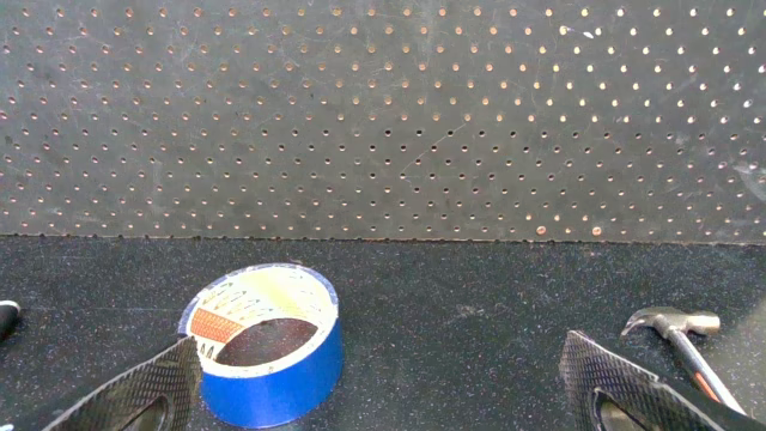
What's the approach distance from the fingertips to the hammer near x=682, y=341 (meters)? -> 0.114
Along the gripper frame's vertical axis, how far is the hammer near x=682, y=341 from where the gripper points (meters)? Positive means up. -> -0.115
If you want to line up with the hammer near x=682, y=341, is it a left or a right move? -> right
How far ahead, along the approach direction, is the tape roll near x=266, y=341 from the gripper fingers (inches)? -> 5.0
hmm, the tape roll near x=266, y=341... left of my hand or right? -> left
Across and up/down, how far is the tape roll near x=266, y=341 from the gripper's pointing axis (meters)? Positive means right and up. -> (-0.083, -0.132)
